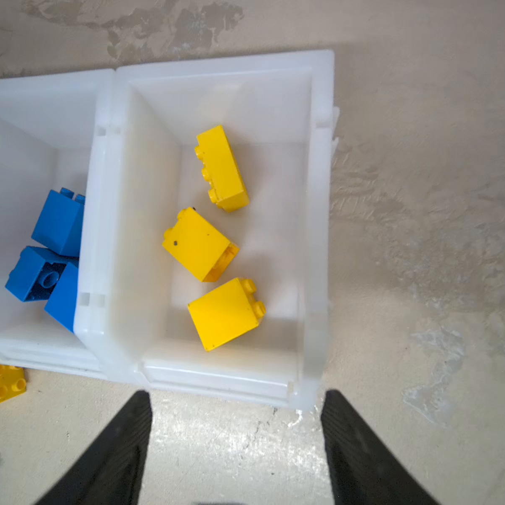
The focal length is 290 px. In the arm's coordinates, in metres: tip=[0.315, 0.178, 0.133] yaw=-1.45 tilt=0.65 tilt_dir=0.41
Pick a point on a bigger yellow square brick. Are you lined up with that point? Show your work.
Bigger yellow square brick: at (226, 312)
Going straight down, the gripper lands at: (263, 354)
Error right in the image: about -0.023 m
Error up in the image: about 0.025 m
Image right, in the arm's axes = (cos(yaw), sin(yaw)) = (cos(-1.45), sin(-1.45)) = (0.121, -0.993)
Image up, in the arm's axes = (-sin(yaw), cos(yaw)) = (0.993, 0.121)
Move = error right * image right + error up * image up = -0.023 * (0.121, -0.993) + 0.025 * (0.993, 0.121) = (0.022, 0.026) m
Target = tip + move = (0.315, 0.178) + (0.022, 0.026) = (0.337, 0.204) m
Distance to move = sqrt(0.022^2 + 0.026^2) = 0.034 m
Lined up (within 0.02 m)? 0.034 >= 0.02, so no
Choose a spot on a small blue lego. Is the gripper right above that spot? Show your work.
Small blue lego: at (57, 230)
Going straight down, the gripper lands at: (263, 354)
Error right in the image: about -0.151 m
Error up in the image: about 0.081 m
Image right, in the arm's axes = (cos(yaw), sin(yaw)) = (cos(-1.45), sin(-1.45)) = (0.121, -0.993)
Image up, in the arm's axes = (-sin(yaw), cos(yaw)) = (0.993, 0.121)
Move = error right * image right + error up * image up = -0.151 * (0.121, -0.993) + 0.081 * (0.993, 0.121) = (0.062, 0.160) m
Target = tip + move = (0.315, 0.178) + (0.062, 0.160) = (0.377, 0.338) m
Distance to move = sqrt(0.062^2 + 0.160^2) = 0.172 m
Lined up (within 0.02 m)? 0.172 >= 0.02, so no
